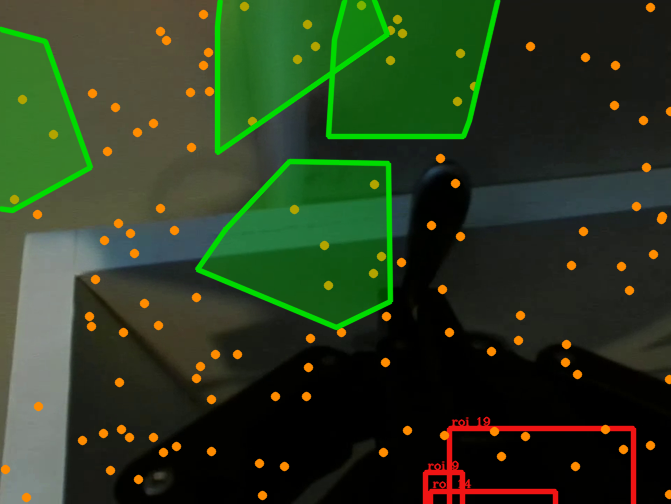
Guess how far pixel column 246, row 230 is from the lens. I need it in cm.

Depth: 13.9 cm.

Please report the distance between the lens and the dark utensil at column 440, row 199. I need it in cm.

Looks like 11.1 cm.

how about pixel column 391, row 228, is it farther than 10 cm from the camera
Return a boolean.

true

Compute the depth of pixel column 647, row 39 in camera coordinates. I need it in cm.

I'd say 11.1 cm.

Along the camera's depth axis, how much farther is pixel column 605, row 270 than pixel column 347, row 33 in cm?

Around 10.3 cm, I think.

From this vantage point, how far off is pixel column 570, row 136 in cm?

About 13.7 cm.

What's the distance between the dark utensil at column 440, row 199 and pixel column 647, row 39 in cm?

Estimated: 5.5 cm.

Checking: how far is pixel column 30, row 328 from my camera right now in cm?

12.3 cm from the camera.

